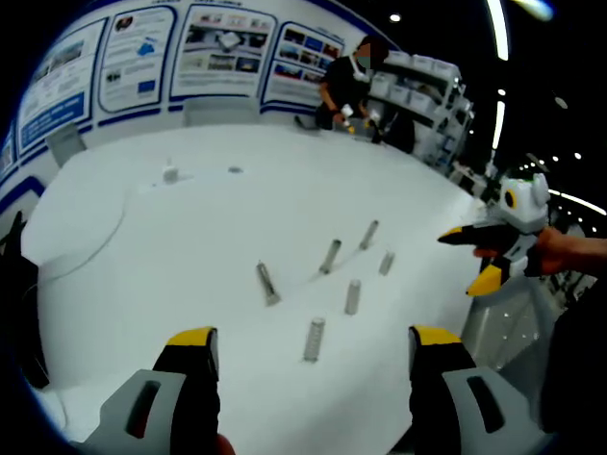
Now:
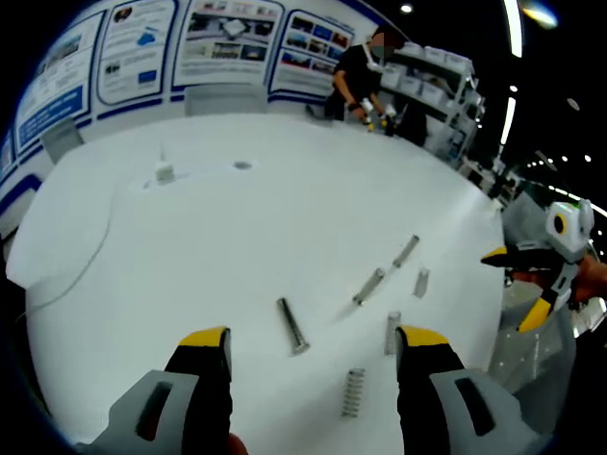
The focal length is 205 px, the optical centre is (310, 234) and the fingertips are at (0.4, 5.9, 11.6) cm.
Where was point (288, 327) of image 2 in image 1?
[265, 286]
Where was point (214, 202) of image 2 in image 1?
[213, 199]
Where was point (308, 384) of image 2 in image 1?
[277, 329]
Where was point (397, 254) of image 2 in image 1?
[362, 237]
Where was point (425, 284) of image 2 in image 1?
[390, 263]
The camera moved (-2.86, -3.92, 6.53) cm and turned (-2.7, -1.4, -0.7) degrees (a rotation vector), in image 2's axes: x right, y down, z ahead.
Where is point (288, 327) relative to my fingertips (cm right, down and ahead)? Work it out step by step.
In image 1: (265, 286)
Lens distortion: too large to triangulate
Depth ~ 18.4 cm
Right of the camera ~ -2.1 cm
Down from the camera ~ 9.1 cm
Offset = (right, down, depth) - fingertips = (-2.1, 9.1, 18.4) - (0.4, 5.9, 11.6) = (-2.5, 3.2, 6.8) cm
Between the fingers? no
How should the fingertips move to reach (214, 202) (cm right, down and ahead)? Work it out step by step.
In image 1: (213, 199)
Lens distortion: too large to triangulate
Depth ~ 30.2 cm
Right of the camera ~ -15.3 cm
Down from the camera ~ -5.2 cm
Offset = (right, down, depth) - fingertips = (-15.3, -5.2, 30.2) - (0.4, 5.9, 11.6) = (-15.7, -11.1, 18.6) cm
Between the fingers? no
